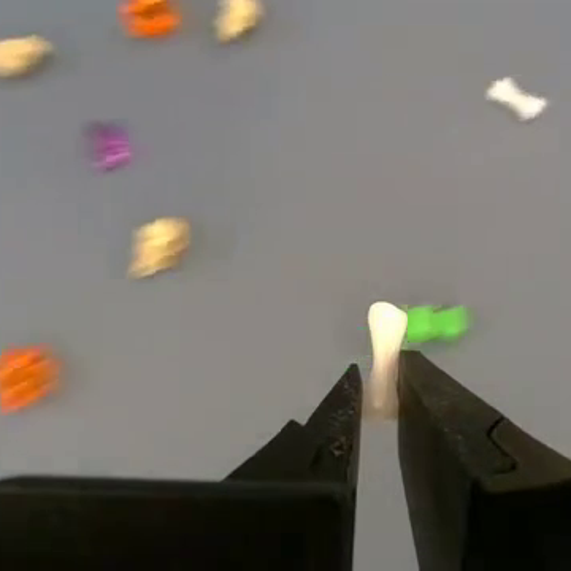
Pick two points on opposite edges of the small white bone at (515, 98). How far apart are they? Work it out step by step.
Physical size ≈ 2.6 cm
Endpoints: (492, 84), (539, 113)
Apparent size = √((539 - 492)² + (113 - 84)²) = 55 px
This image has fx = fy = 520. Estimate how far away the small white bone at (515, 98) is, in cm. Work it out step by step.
Distance from the camera = focal length · physical size / apparent size = 520 · 2.6 / 55 = 24.6 cm
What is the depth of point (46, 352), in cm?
21.1
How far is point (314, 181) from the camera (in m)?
0.233
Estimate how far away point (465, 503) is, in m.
0.060
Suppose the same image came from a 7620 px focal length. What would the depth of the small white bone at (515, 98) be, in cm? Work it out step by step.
Distance from the camera = focal length · physical size / apparent size = 7620 · 2.6 / 55 = 360.2 cm
